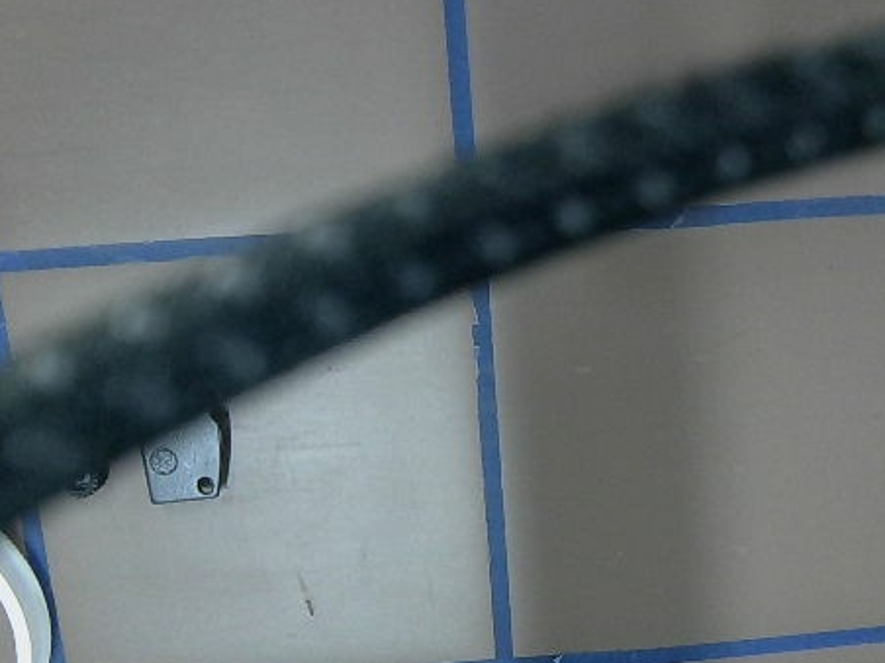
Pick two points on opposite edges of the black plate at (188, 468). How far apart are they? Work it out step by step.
Actual size ~ 4.4 cm
Opposite edges: (143, 463), (230, 451)
Size in pixels = sqrt((230 - 143)**2 + (463 - 451)**2) = 88 px
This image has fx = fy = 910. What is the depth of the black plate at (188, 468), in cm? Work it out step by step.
Depth = focal length * actual size / size in pixels = 910 * 4.4 / 88 = 45.5 cm
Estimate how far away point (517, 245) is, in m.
0.12
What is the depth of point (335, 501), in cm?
47.9
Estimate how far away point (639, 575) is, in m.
0.50
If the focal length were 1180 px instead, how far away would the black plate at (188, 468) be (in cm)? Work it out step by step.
Depth = focal length * actual size / size in pixels = 1180 * 4.4 / 88 = 59.0 cm
